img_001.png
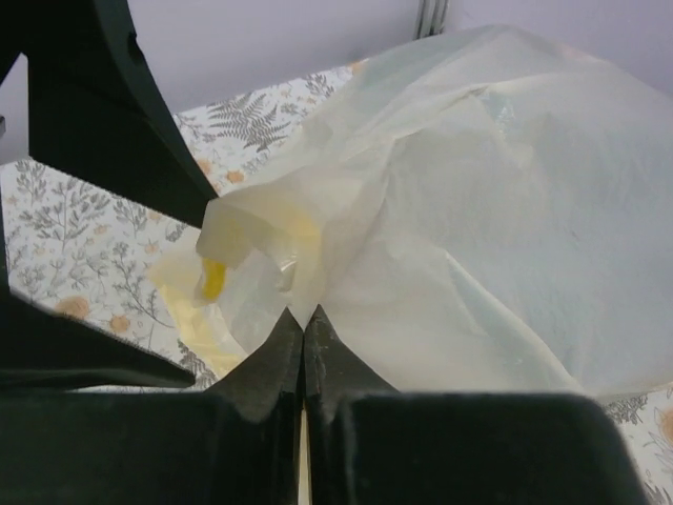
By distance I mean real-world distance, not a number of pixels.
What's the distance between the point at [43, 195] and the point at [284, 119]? Roughly 31.9cm.
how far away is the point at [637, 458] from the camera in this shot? Roughly 38.8cm.
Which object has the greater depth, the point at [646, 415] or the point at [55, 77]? The point at [646, 415].
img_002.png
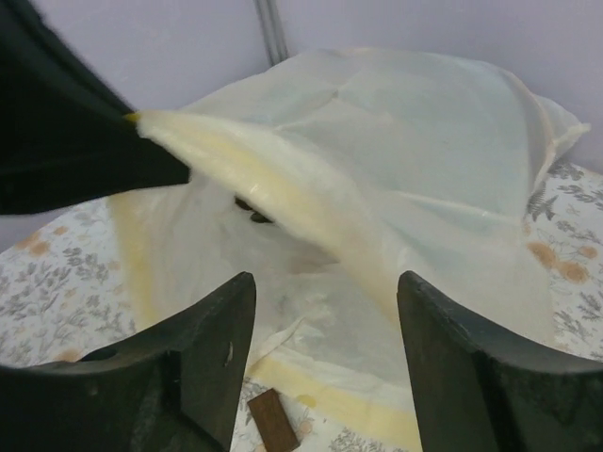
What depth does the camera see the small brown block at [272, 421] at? Roughly 39.3cm.
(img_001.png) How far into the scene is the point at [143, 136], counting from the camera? Roughly 13.8cm.
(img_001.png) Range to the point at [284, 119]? Roughly 61.9cm.
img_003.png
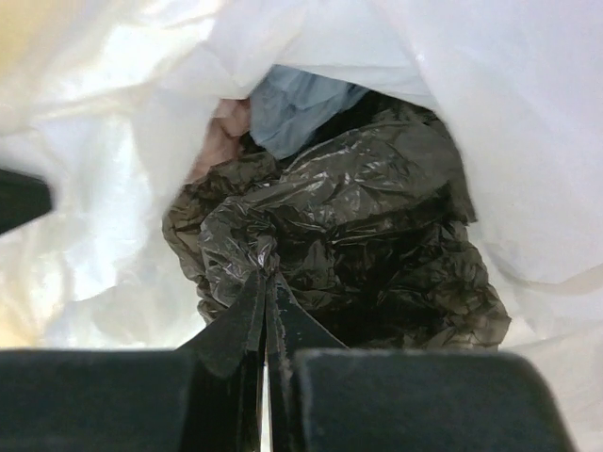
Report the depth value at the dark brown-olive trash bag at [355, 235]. Roughly 17.0cm.
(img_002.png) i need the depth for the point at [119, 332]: Roughly 50.6cm.
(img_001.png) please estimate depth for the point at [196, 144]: Roughly 58.6cm.
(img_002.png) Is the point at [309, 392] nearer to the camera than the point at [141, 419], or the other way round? The point at [141, 419].
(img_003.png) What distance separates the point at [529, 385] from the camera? Roughly 3.3cm.
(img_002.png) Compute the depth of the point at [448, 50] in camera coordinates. Roughly 59.9cm.
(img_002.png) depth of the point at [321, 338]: Roughly 45.3cm.
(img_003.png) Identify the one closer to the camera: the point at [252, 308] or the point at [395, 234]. The point at [252, 308].
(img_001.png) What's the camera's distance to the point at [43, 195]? Roughly 53.0cm.
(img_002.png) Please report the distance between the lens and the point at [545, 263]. Roughly 46.2cm.
